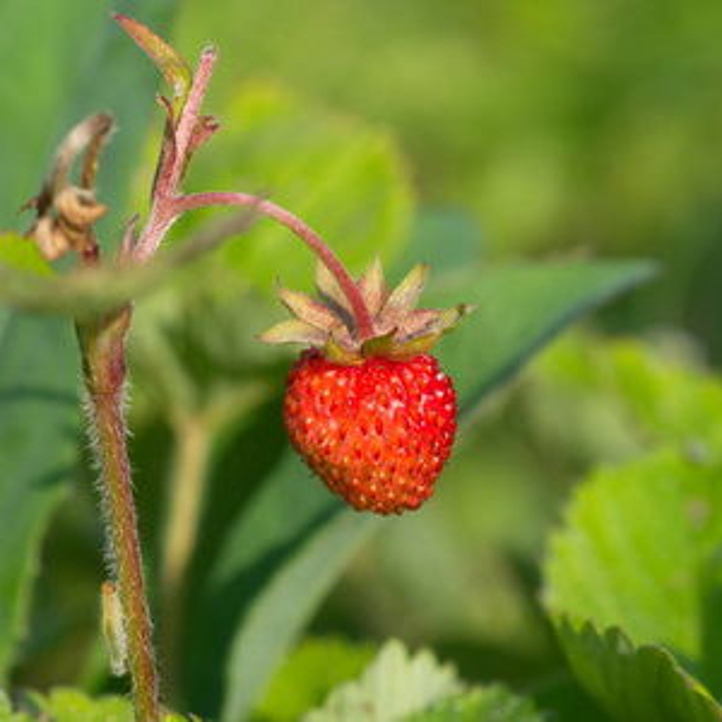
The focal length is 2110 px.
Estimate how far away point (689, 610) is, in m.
0.175
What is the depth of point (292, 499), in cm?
19.3
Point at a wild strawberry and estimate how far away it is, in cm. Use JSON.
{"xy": [369, 388], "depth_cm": 15.6}
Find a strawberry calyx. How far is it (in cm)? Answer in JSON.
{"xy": [383, 311], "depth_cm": 15.8}
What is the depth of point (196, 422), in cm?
21.9
